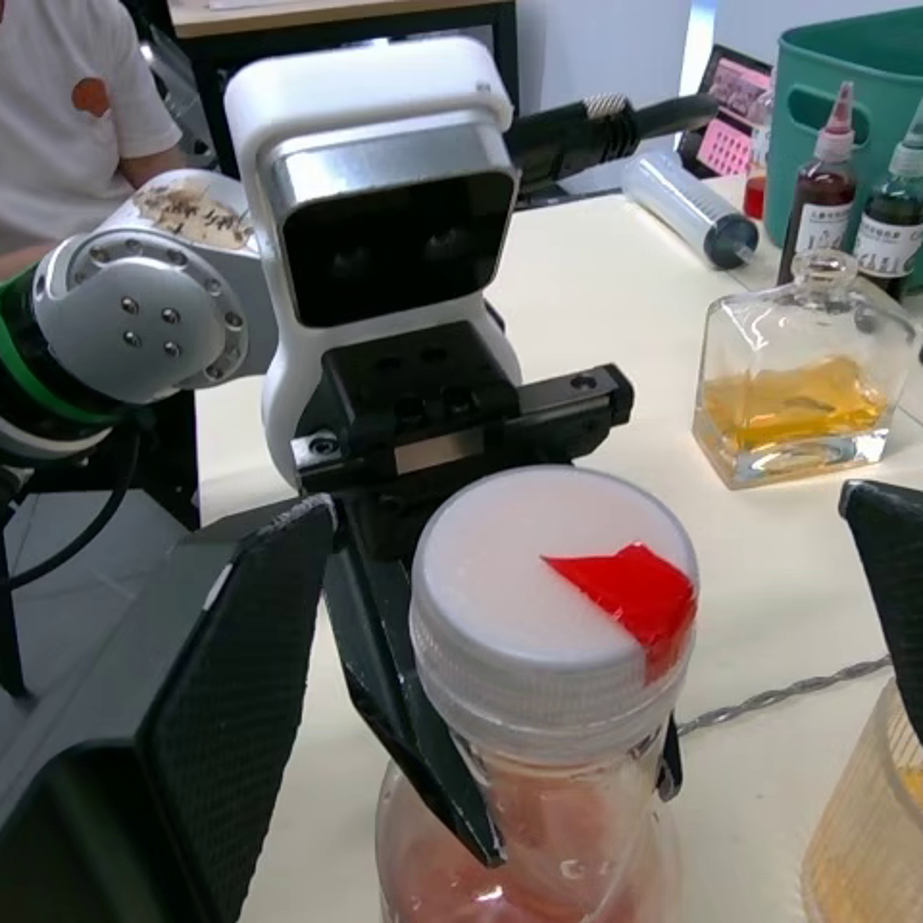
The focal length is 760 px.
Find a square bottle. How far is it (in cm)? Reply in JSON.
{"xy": [802, 377], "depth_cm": 37.6}
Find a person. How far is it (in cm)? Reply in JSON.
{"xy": [16, 116], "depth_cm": 86.7}
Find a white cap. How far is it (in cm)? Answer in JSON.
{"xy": [548, 589], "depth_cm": 9.0}
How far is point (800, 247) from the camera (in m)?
0.50
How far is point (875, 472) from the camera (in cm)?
40.1
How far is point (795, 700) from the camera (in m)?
0.29
